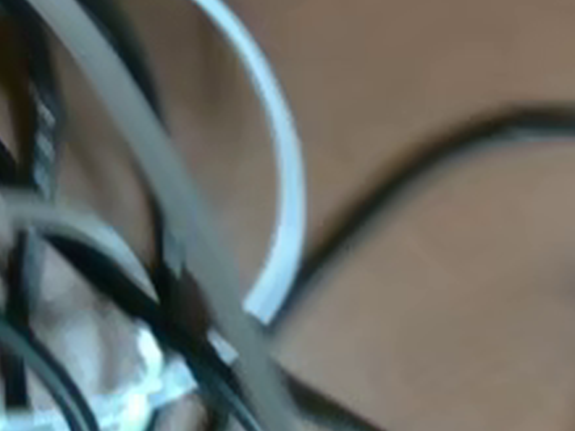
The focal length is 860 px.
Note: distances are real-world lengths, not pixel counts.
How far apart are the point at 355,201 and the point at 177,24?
0.054 metres

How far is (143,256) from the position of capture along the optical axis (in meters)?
0.161

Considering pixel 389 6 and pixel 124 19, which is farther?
pixel 389 6

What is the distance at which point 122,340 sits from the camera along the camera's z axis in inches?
6.38

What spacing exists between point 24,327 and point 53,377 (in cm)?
1.0

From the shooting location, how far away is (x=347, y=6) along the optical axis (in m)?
0.172

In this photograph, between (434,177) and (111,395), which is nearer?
(111,395)

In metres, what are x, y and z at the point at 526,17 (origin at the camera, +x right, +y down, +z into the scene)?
(0.051, -0.043, 0.194)

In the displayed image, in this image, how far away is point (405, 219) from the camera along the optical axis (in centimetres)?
19.0

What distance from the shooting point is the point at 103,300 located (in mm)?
158

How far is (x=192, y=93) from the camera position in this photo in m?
0.159

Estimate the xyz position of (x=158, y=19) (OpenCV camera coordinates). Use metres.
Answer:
(-0.023, -0.035, 0.153)

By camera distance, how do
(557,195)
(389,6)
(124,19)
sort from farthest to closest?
(557,195) > (389,6) > (124,19)

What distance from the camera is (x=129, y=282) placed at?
6.08 inches

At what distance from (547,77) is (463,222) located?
37mm

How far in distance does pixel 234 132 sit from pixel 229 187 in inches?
0.42

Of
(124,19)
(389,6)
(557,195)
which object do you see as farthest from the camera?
(557,195)

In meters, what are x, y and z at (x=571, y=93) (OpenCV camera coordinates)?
(0.064, -0.028, 0.206)

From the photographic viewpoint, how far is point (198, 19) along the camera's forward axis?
0.157 metres

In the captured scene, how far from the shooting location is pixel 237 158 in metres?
0.167

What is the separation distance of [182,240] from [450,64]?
7.0 centimetres

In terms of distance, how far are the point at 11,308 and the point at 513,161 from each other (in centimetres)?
11.7

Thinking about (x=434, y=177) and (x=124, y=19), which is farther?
(x=434, y=177)
